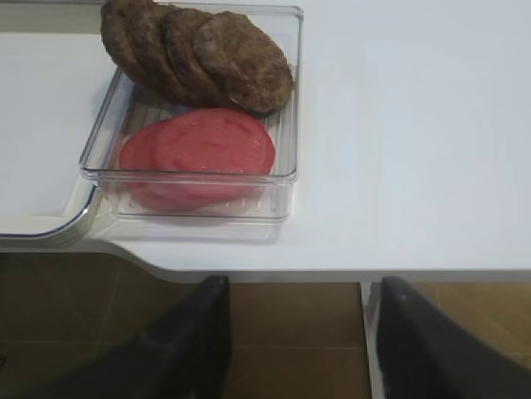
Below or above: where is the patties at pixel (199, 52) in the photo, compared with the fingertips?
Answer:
above
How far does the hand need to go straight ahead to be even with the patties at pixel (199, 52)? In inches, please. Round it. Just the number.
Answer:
10
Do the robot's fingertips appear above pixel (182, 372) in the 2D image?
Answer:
yes
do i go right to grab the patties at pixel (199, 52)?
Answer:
no
